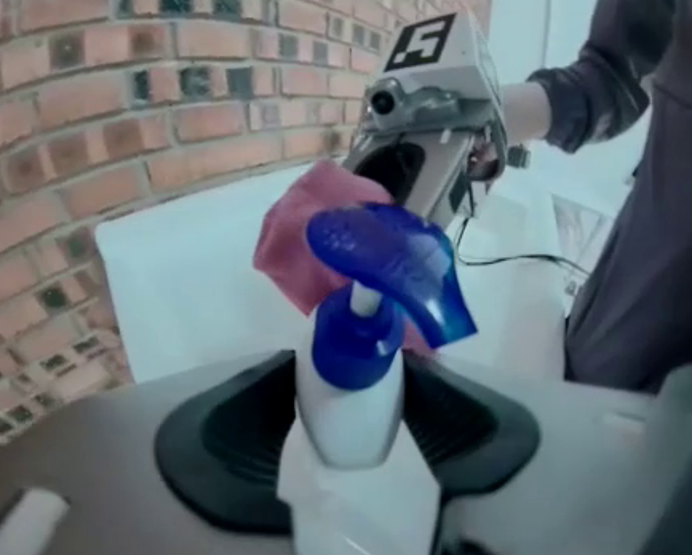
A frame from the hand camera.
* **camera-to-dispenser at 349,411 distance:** 3.3 inches
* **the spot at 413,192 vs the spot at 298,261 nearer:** the spot at 298,261
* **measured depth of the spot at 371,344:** 2.9 inches
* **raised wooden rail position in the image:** can't see any raised wooden rail
